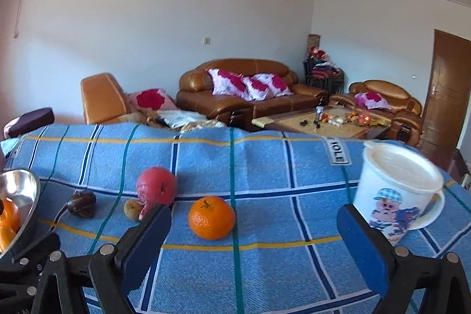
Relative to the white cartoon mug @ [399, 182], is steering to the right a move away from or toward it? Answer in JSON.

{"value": "toward"}

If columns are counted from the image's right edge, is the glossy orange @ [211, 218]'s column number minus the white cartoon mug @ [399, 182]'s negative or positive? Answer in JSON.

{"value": "positive"}

